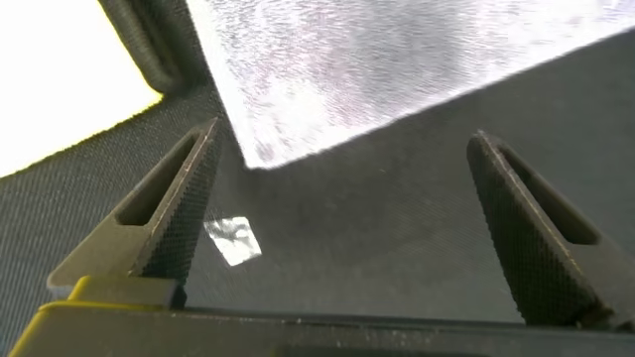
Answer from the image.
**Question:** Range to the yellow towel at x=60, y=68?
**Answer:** About 11cm.

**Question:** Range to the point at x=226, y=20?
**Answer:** About 12cm.

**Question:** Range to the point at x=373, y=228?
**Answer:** About 16cm.

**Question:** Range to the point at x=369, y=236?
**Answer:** About 16cm.

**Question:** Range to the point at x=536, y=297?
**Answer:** About 8cm.

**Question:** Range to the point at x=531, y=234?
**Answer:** About 8cm.

